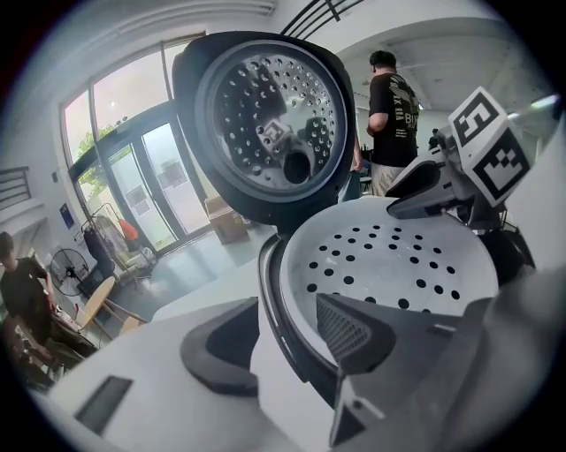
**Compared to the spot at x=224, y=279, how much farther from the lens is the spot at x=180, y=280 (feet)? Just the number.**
3.9

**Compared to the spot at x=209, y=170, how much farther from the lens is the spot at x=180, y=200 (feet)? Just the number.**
6.8

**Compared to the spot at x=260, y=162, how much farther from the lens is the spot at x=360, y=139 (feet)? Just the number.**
10.8

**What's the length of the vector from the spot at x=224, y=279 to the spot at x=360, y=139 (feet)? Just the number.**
16.4

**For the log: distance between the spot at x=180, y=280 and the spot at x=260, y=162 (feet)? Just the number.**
7.4

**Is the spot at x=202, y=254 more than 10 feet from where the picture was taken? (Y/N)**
N

